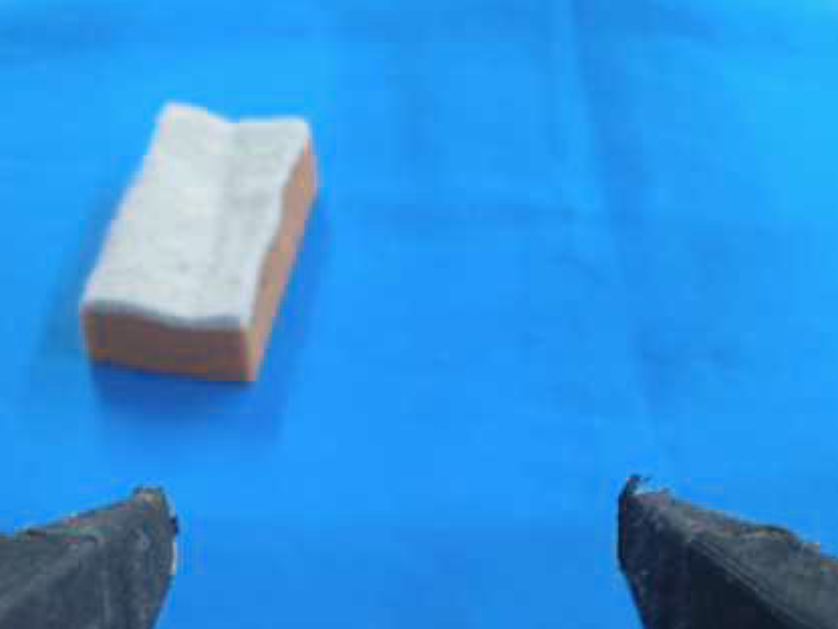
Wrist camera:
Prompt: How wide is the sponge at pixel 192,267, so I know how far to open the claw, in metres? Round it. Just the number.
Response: 0.06

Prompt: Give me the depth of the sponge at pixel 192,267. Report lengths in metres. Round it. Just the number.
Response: 0.41

